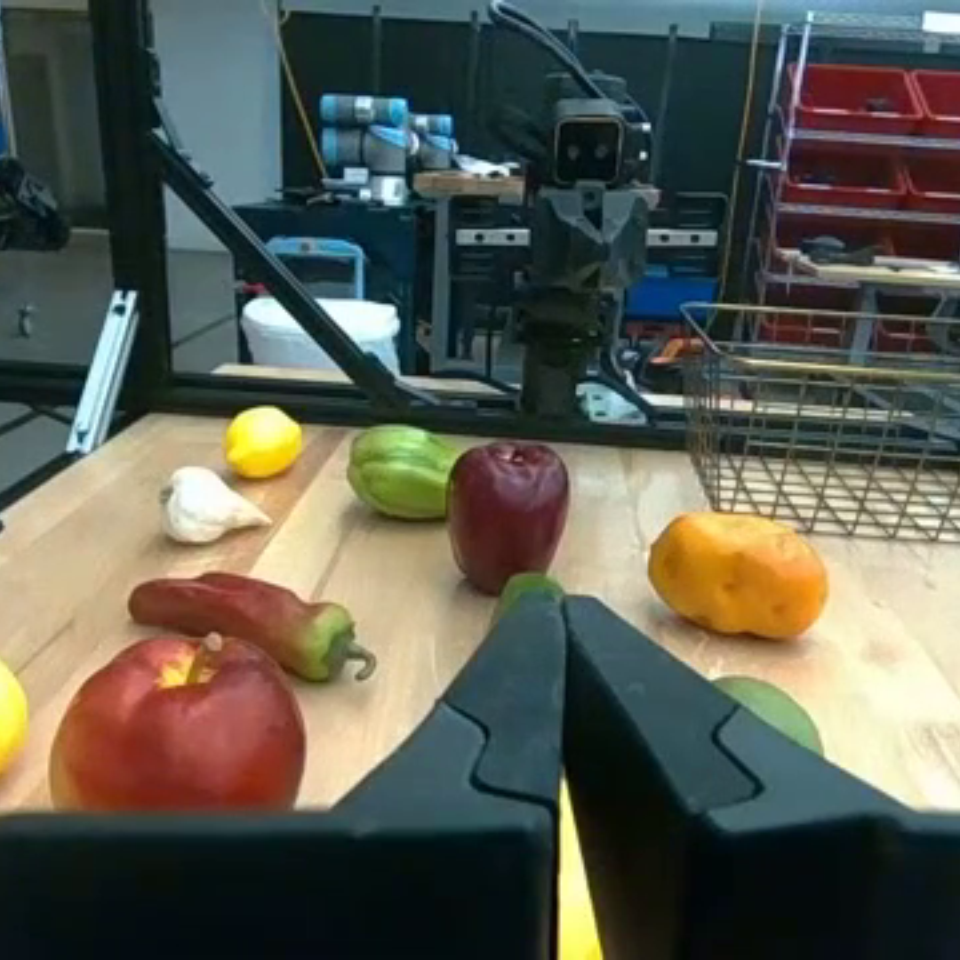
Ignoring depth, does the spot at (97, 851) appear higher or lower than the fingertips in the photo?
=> lower
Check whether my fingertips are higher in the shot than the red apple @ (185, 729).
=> yes
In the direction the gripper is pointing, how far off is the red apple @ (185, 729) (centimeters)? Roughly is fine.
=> 11
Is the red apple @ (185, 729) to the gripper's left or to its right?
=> left
